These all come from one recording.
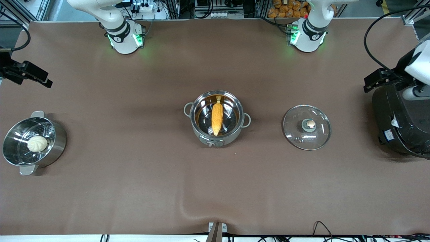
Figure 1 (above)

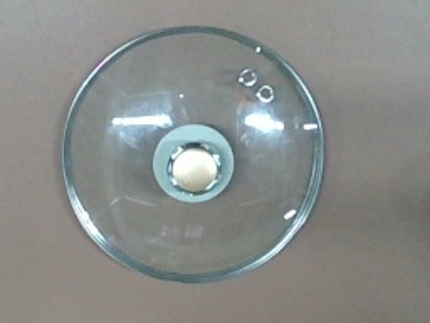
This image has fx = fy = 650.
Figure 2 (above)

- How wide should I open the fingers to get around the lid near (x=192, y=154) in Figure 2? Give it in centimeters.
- 24.2 cm
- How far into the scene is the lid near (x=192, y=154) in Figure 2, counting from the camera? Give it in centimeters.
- 55.5 cm
